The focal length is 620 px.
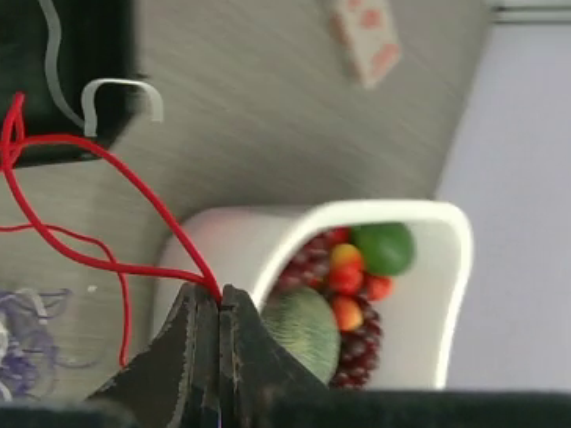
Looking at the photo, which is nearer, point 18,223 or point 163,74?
point 18,223

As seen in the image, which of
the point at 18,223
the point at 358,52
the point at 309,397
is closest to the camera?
the point at 309,397

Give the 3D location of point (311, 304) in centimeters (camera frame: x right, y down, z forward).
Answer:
(2.2, 8.0, 54.5)

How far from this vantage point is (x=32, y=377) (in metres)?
0.471

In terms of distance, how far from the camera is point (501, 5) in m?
0.962

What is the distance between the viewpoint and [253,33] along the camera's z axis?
57.7 centimetres

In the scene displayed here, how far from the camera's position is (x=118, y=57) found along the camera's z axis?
0.408 meters

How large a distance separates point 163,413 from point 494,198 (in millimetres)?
898

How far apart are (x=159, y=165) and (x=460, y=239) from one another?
32.1 cm

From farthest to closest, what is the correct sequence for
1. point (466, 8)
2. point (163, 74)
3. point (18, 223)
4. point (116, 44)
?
point (466, 8) → point (163, 74) → point (18, 223) → point (116, 44)

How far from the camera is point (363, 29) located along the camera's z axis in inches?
26.03

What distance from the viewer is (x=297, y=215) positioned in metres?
0.470

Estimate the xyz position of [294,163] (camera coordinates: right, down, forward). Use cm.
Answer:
(0.8, -5.3, 65.9)

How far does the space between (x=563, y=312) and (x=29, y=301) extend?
666mm

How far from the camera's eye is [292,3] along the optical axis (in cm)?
60.9

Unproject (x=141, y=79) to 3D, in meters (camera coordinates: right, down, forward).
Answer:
(-0.096, -0.090, 0.405)

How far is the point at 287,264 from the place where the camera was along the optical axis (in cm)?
52.5

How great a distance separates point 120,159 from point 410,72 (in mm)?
440

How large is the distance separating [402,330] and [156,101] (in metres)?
0.398

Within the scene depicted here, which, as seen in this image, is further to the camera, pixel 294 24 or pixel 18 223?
pixel 294 24

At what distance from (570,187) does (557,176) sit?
2.3cm

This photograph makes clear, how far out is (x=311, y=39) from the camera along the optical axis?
640 mm

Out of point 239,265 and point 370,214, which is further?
point 370,214
